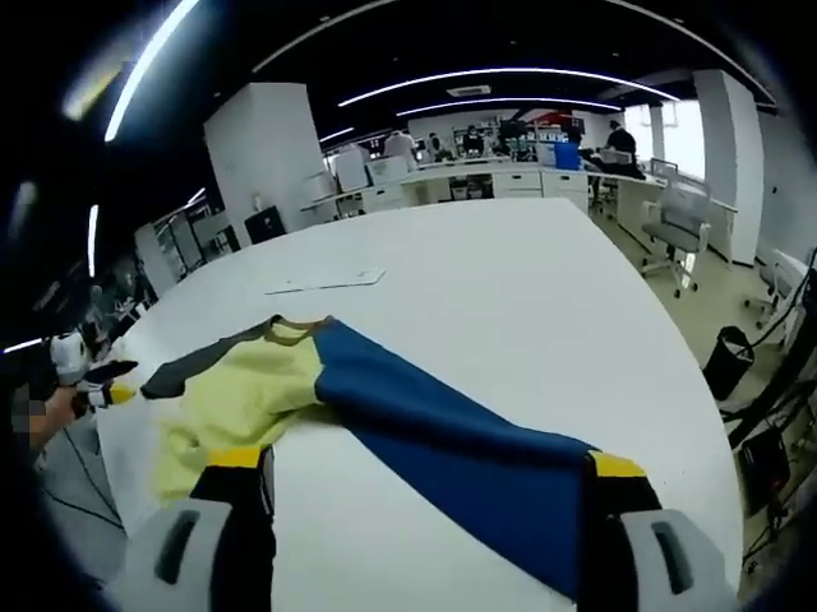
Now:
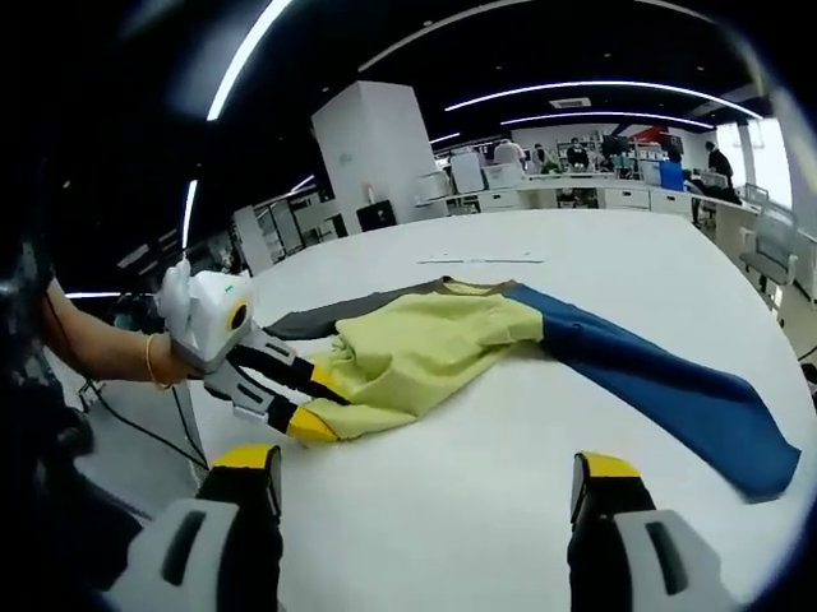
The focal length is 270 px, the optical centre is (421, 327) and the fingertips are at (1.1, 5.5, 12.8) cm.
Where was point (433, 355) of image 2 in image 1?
[229, 427]
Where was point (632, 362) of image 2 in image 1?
[416, 429]
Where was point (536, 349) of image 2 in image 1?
[324, 412]
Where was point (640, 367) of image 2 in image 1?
[426, 434]
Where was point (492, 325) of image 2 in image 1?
[277, 391]
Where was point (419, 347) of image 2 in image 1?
[221, 417]
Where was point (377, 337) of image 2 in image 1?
[196, 404]
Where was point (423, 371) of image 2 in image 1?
[225, 444]
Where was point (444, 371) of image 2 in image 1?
[243, 442]
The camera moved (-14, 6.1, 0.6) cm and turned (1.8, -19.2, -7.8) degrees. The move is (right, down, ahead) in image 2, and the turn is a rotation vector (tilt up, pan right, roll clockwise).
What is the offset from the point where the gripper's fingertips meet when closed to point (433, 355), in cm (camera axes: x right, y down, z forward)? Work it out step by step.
In image 1: (229, 427)
Lens distortion: too large to triangulate
Depth ≈ 25.0 cm
Right of the camera = (x - centre x) × depth / focal length = (433 - 421) × 25.0 / 270 = 1.1 cm
Down from the camera = (y - centre y) × depth / focal length = (355 - 327) × 25.0 / 270 = 2.6 cm
Offset = (right, down, depth) - fingertips = (1.1, 2.6, 25.0) - (1.1, 5.5, 12.8) = (0.0, -2.9, 12.2) cm
Between the fingers? no
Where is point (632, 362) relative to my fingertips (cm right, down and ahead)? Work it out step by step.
In image 1: (416, 429)
Lens distortion: too large to triangulate
Depth ≈ 18.7 cm
Right of the camera ≈ 19.0 cm
Down from the camera ≈ 3.2 cm
Offset = (right, down, depth) - fingertips = (19.0, 3.2, 18.7) - (1.1, 5.5, 12.8) = (17.9, -2.3, 5.9) cm
Between the fingers? no
